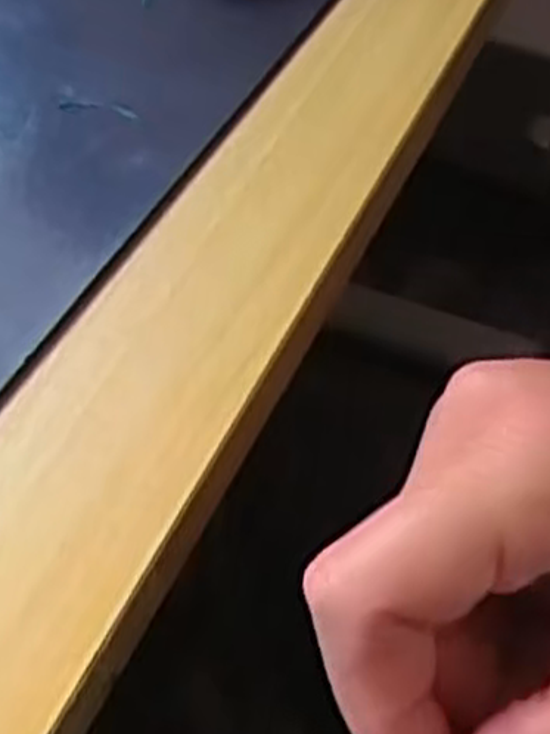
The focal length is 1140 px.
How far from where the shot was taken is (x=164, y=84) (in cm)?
27.4

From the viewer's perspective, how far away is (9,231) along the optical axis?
0.257 metres

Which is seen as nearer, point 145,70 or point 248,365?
point 248,365

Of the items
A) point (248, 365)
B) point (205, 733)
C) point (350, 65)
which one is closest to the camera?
point (248, 365)

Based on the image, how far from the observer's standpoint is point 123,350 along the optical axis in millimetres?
240

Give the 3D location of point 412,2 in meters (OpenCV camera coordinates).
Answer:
(0.035, -0.092, 0.280)

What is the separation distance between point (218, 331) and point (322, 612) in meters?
0.065

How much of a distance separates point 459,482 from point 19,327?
100 mm

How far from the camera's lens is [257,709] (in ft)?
3.411

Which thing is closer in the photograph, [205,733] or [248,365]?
[248,365]

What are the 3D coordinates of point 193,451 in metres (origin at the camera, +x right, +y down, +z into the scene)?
(-0.016, 0.016, 0.227)

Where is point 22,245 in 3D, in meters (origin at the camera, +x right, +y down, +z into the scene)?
(-0.056, -0.027, 0.255)

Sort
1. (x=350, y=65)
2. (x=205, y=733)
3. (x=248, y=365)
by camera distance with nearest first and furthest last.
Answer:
(x=248, y=365) → (x=350, y=65) → (x=205, y=733)

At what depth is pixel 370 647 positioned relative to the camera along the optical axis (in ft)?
0.671

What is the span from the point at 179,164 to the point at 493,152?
3.241ft

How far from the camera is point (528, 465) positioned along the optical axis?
20.3cm

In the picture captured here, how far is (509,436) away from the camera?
0.208m

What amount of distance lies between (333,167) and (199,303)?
0.046 m

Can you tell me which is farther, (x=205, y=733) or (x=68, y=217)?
(x=205, y=733)

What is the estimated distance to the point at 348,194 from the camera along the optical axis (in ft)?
0.842

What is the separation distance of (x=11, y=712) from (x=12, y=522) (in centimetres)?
3.4

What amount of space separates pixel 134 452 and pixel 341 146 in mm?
87

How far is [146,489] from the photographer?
8.85 inches
